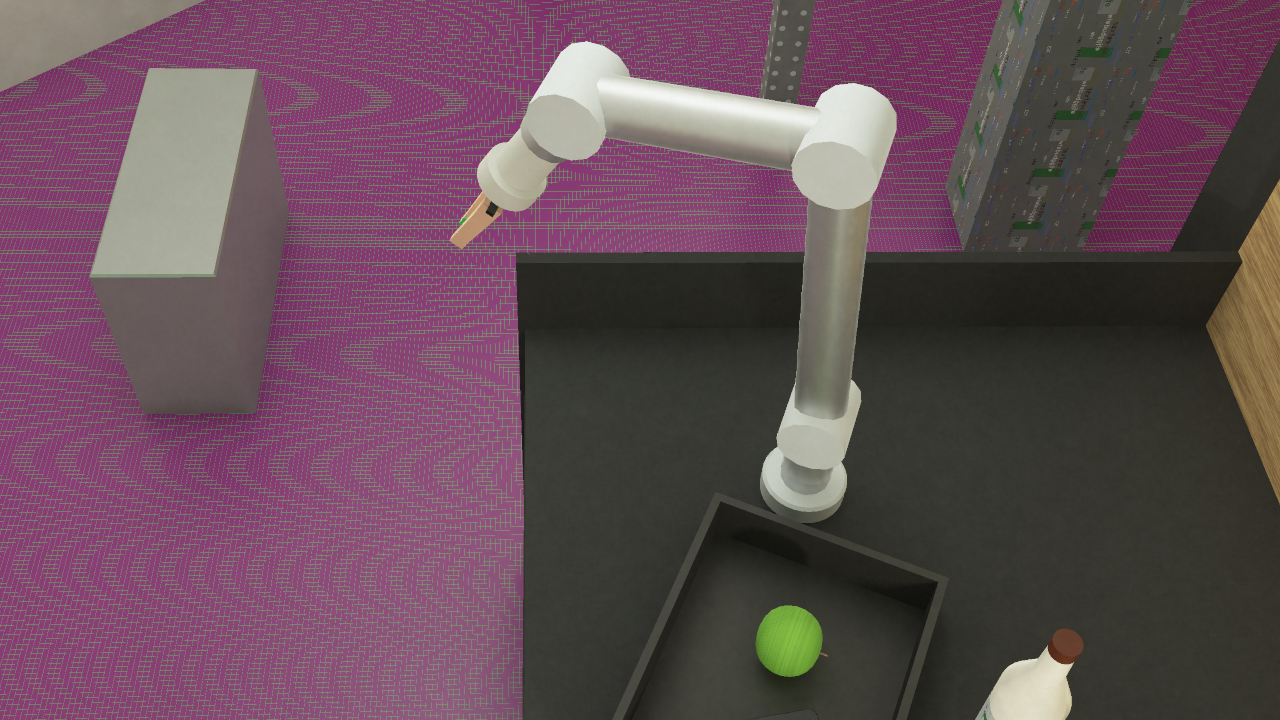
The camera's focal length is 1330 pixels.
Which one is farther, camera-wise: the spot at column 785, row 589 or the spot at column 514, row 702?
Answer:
The spot at column 514, row 702.
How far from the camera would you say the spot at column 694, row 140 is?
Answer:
Approx. 1.33 meters.
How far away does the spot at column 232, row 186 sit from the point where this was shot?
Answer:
Approx. 2.39 meters.
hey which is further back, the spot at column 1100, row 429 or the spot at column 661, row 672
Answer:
The spot at column 1100, row 429.
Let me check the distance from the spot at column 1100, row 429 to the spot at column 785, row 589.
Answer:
Approx. 0.53 meters.
